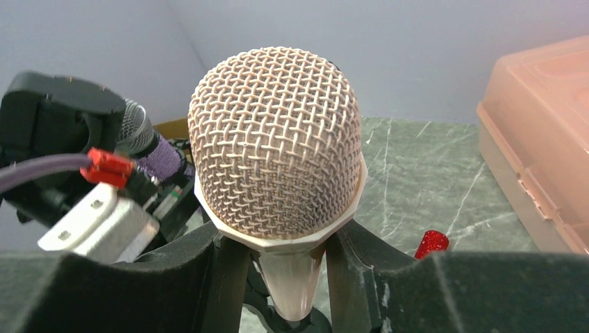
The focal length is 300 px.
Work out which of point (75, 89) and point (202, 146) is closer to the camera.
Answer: Point (202, 146).
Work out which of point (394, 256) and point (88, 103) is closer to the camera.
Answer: Point (394, 256).
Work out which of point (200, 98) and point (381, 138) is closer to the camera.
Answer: Point (200, 98).
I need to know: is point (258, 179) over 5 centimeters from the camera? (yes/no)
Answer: Yes.
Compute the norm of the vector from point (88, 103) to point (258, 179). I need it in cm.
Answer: 20.3 centimeters.
